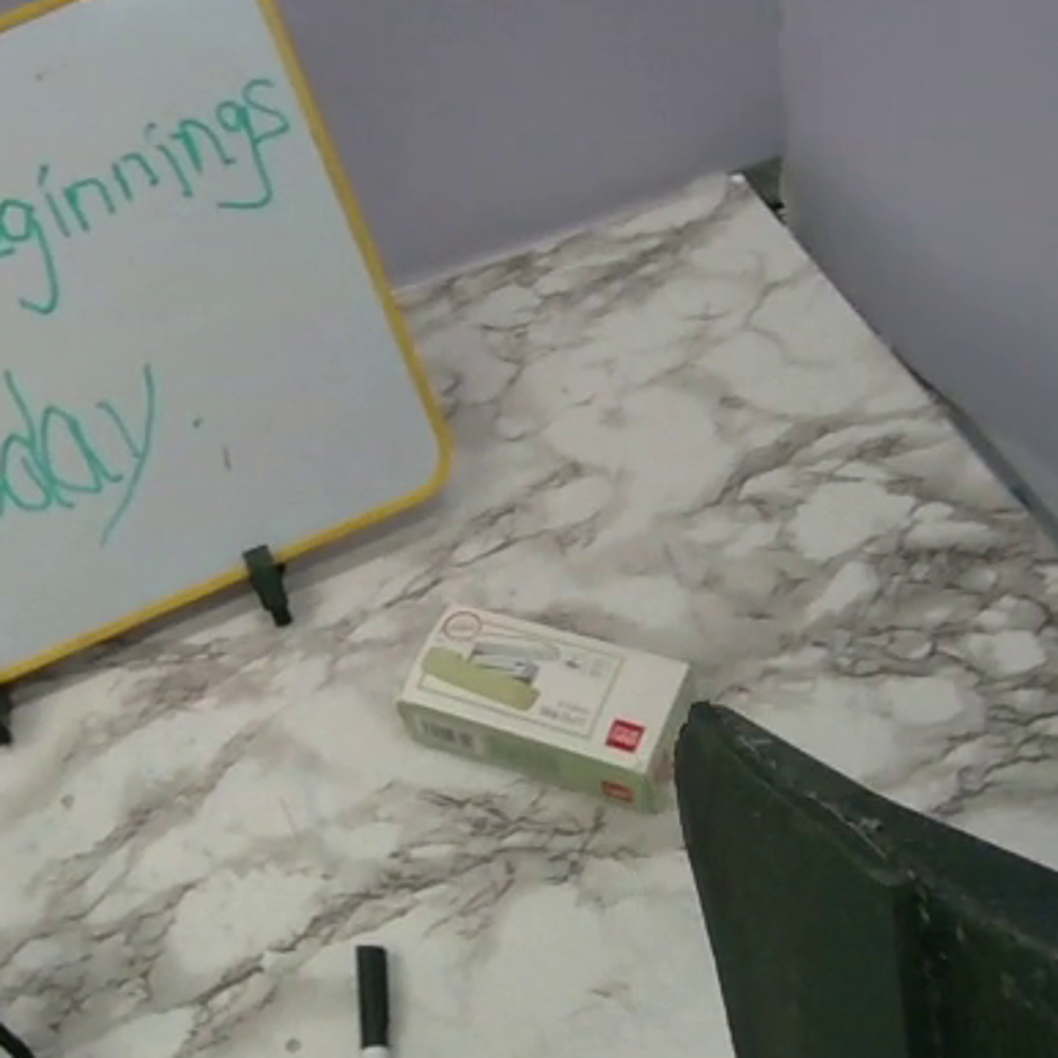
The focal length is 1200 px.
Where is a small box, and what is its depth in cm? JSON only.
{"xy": [546, 705], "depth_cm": 48.6}
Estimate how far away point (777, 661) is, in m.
0.512
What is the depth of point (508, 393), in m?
0.657
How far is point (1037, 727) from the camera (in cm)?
46.5
